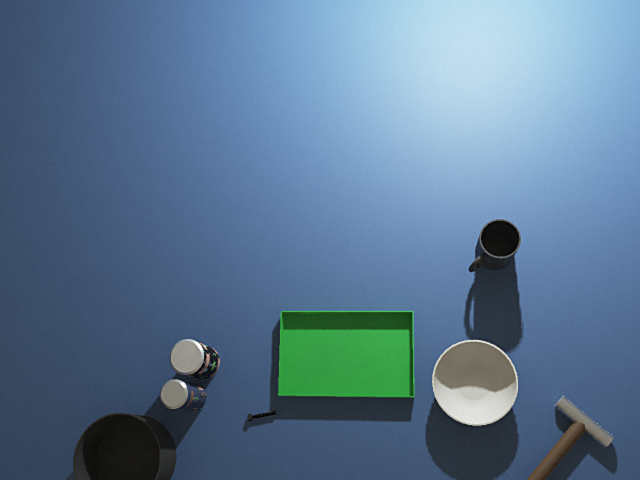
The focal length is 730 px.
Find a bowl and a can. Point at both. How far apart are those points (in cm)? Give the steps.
Bowl: pixel (475, 382), depth ≈ 139.5 cm
Can: pixel (183, 395), depth ≈ 132.8 cm
Gap in the image plane ≈ 54.2 cm
Depth gap = 139.5 - 132.8 = 6.7 cm
Total distance = √(gap in the image plane² + depth gap²) = √(54.2² + 6.7²) = 54.6 cm
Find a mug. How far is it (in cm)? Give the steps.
Position in the image: (497, 244)
Edges: (489, 269), (506, 220)
Size in pixels = √((506 - 489)² + (269 - 220)²) = 52 px
Physical size ≈ 10.5 cm
Distance from the camera = focal length · physical size / size in pixels = 730 · 10.5 / 52 = 147.4 cm
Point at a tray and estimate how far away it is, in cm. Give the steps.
Position in the image: (346, 354)
Edges: (279, 354), (413, 354)
Size in pixels = 413 - 279 = 134 px
Physical size ≈ 26.3 cm
Distance from the camera = focal length · physical size / size in pixels = 730 · 26.3 / 134 = 143.3 cm
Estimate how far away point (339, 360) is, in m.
1.44
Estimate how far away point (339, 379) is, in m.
1.43
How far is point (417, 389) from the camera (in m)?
1.41
